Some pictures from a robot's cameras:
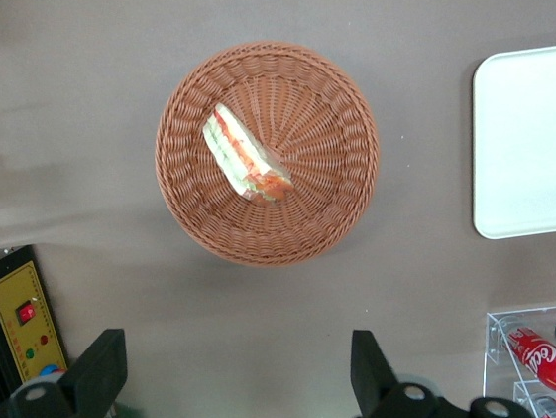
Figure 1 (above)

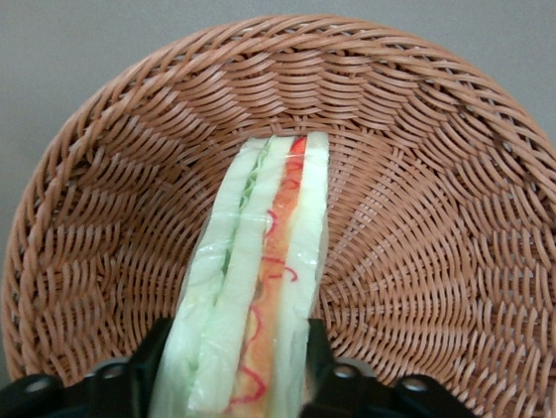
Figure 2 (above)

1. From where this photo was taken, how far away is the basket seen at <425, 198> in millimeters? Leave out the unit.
222
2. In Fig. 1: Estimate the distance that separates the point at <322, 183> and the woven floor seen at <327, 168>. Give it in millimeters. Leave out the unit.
22
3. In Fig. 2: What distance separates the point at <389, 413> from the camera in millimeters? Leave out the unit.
103
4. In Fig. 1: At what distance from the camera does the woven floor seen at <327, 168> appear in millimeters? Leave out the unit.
548
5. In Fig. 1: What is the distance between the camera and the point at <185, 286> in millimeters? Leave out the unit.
598
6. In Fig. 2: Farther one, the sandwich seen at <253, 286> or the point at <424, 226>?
point at <424, 226>
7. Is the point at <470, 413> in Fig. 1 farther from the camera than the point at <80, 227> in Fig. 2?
no
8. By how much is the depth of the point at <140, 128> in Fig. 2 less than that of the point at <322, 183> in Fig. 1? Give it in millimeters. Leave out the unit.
364
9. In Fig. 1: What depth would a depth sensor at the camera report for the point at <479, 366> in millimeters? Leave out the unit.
645
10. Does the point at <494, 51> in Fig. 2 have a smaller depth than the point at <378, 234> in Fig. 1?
yes
